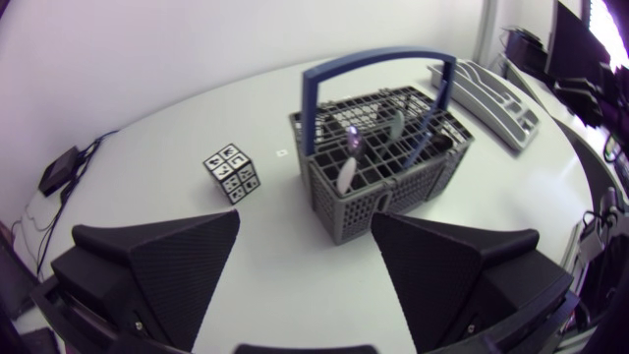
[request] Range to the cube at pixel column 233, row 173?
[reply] Around 12.1 inches.
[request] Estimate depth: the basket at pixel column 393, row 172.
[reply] 8.8 inches.
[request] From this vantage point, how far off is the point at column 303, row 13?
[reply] Its depth is about 23.2 inches.
